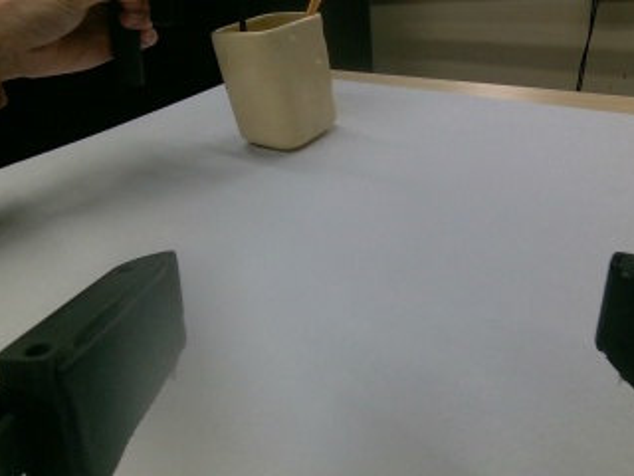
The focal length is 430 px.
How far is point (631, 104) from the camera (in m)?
0.440
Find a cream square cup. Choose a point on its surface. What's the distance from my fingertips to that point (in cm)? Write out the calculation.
Where the fingertips would meet: pixel (384, 262), depth ≈ 11.2 cm
Cream square cup: pixel (272, 60), depth ≈ 36.3 cm
Ahead = object depth - fingertip depth = 36.3 - 11.2 = 25.1 cm
Right of the fingertips ≈ -7.4 cm
Down from the fingertips ≈ -15.6 cm
Total distance = √(ahead² + right² + down²) = √(25.1² + (-7.4)² + (-15.6)²) = 30.5 cm
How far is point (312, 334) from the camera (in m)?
0.224
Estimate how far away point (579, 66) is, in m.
1.313
